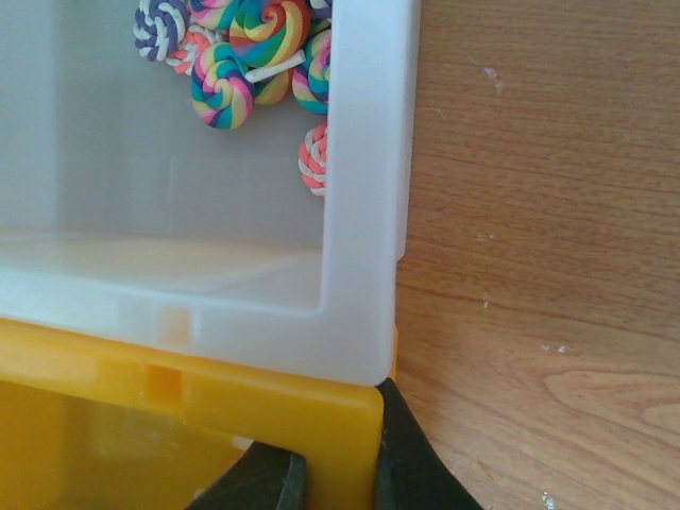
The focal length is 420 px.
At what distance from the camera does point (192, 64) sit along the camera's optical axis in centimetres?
13.9

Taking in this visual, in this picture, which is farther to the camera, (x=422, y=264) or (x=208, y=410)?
(x=422, y=264)

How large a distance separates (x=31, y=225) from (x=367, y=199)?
0.571 ft

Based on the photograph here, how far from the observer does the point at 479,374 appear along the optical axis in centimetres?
12.9

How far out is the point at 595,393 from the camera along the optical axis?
119 millimetres

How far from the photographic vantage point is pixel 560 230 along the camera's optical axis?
0.12 m

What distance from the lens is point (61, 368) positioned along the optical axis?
72 millimetres

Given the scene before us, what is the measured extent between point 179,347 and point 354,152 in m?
0.04

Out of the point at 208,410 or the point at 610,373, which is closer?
the point at 208,410

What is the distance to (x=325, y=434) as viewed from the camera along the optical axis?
0.06 metres

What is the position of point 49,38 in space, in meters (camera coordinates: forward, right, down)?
(0.161, -0.114, -0.084)

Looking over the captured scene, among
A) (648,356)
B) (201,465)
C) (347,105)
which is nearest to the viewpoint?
(347,105)

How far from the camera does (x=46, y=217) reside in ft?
0.56

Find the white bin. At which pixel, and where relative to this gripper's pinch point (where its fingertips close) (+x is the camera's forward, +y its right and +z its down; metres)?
[361,213], offset (-0.035, 0.002, -0.040)

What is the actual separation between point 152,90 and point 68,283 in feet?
0.35

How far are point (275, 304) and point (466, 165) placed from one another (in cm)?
8.5

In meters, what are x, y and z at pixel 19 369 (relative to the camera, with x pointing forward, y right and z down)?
(0.075, -0.059, 0.021)

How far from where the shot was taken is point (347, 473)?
0.07 metres
